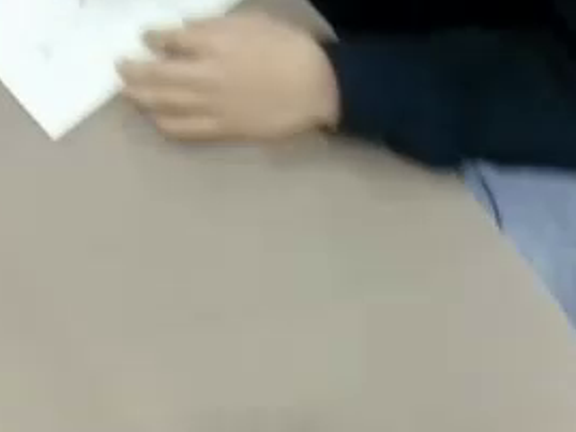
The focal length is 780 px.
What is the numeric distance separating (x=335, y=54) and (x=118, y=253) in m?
0.198

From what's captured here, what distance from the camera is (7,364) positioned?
19.01 inches

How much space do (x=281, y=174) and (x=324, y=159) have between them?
3.3 cm

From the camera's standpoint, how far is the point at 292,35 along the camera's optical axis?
0.524m

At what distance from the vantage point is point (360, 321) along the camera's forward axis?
51.1cm

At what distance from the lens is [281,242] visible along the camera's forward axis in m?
0.525

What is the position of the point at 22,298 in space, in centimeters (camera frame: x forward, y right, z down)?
(49.8, -17.7, 5.4)

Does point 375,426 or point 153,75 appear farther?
point 153,75

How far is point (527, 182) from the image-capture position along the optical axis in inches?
61.32

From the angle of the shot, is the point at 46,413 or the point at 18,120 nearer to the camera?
the point at 46,413

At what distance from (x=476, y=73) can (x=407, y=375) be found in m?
0.209

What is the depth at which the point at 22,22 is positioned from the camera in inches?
22.27

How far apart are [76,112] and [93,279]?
0.125 metres

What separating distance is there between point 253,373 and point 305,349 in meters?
0.037

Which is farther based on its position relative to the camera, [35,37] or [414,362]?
[35,37]

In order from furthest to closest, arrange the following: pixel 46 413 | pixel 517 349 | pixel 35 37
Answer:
pixel 35 37 → pixel 517 349 → pixel 46 413

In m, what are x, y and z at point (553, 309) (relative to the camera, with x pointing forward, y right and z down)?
(0.526, 0.188, 0.063)

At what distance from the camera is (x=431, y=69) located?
522mm

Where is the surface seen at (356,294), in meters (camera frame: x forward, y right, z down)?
(0.518, 0.046, 0.052)

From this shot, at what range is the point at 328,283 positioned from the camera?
1.701ft

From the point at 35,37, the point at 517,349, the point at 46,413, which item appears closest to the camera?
the point at 46,413

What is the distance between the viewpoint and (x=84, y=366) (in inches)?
19.17

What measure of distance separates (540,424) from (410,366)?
0.329 feet
